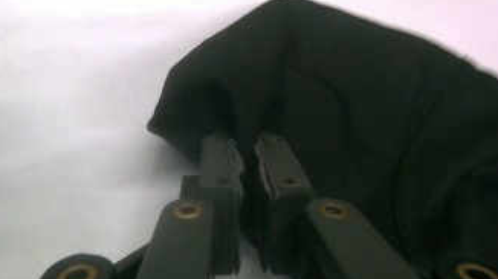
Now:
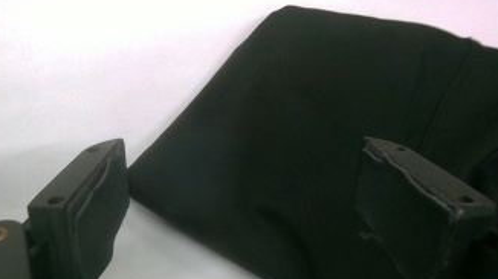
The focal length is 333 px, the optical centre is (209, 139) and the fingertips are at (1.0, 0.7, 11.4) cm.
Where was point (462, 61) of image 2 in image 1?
[454, 79]
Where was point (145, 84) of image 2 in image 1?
[140, 53]
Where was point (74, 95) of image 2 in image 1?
[63, 54]
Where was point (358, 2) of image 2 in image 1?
[358, 4]
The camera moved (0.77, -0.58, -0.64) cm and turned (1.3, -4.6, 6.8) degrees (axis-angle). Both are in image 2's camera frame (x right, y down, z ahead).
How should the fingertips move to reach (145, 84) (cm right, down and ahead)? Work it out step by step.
In image 1: (140, 53)
Lens distortion: small
Corrected for the turn = (140, 53) rotated by (-1.3, 4.6, -6.8) degrees = (159, 69)
Shift in y = 69 − 84 = -15 px
Pixels from centre = 69 − 139 = -70 px
Depth = (focal length × move down − pixels from centre × move ahead) / shift = (333 × (-0.58) − (-70) × (-0.64)) / (-15) = (-193.14 − 44.8) / (-15) = -237.94 / (-15) = 15.9 cm
Right of the camera = (x − centre x) × depth / focal length = (145 − 209) × 15.9 / 333 = -3.1 cm
Down from the camera = (y − centre y) × depth / focal length = (84 − 139) × 15.9 / 333 = -2.6 cm
From the fingertips = (right, down, depth) − fingertips = (-3.1, -2.6, 15.9) − (1.0, 0.7, 11.4) = (-4.1, -3.3, 4.5) cm
Between the fingers? no
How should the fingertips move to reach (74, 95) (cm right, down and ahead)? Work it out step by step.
In image 1: (63, 54)
Lens distortion: small
Corrected for the turn = (63, 54) rotated by (-1.3, 4.6, -6.8) degrees = (86, 80)
Shift in y = 80 − 95 = -15 px
Pixels from centre = 80 − 139 = -59 px
Depth = (focal length × move down − pixels from centre × move ahead) / shift = (333 × (-0.58) − (-59) × (-0.64)) / (-15) = (-193.14 − 37.76) / (-15) = -230.9 / (-15) = 15.4 cm
Right of the camera = (x − centre x) × depth / focal length = (74 − 209) × 15.4 / 333 = -6.2 cm
Down from the camera = (y − centre y) × depth / focal length = (95 − 139) × 15.4 / 333 = -2.0 cm
From the fingertips = (right, down, depth) − fingertips = (-6.2, -2.0, 15.4) − (1.0, 0.7, 11.4) = (-7.2, -2.7, 4.0) cm
Between the fingers? no
